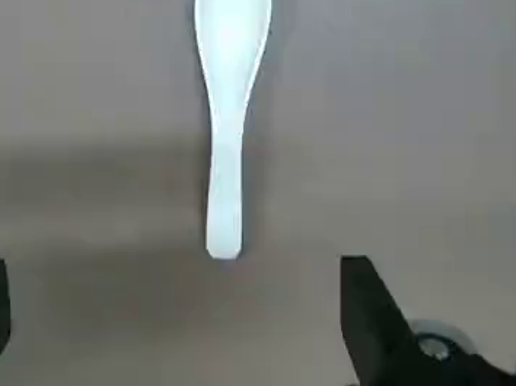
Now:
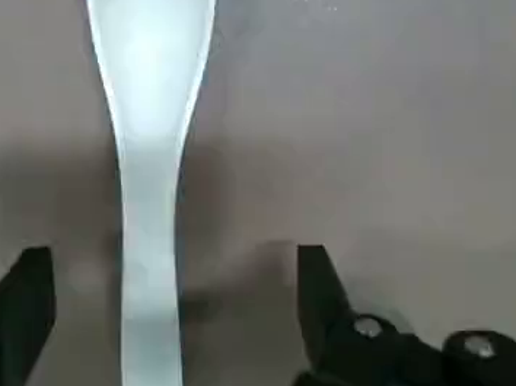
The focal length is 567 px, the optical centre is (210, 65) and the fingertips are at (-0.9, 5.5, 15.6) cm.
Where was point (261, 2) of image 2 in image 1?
[299, 20]
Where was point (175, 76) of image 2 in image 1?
[243, 67]
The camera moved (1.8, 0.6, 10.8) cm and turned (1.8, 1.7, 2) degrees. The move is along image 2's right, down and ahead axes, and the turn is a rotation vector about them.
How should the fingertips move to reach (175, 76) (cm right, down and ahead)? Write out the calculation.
Same point in image 1: (243, 67)
Lens distortion: small
With the camera's turn undone = (243, 67) rotated by (-1.8, -1.7, -2) degrees = (227, 84)
Disparity in x = 227 − 175 = 52 px
Pixels from centre = 227 − 210 = 17 px
Depth = (focal length × move right − pixels from centre × move ahead) ÷ disparity = (567 × 1.8 − 17 × 10.8) ÷ 52 = (1020.6 − 183.6) ÷ 52 = 837 ÷ 52 = 16.1 cm
Right of the camera = (x − centre x) × depth ÷ focal length = (175 − 210) × 16.1 ÷ 567 = -1.0 cm
Down from the camera = (y − centre y) × depth ÷ focal length = (76 − 65) × 16.1 ÷ 567 = 0.3 cm
From the fingertips = (right, down, depth) − fingertips = (-1.0, 0.3, 16.1) − (-0.9, 5.5, 15.6) = (-0.1, -5.2, 0.5) cm
Between the fingers? no
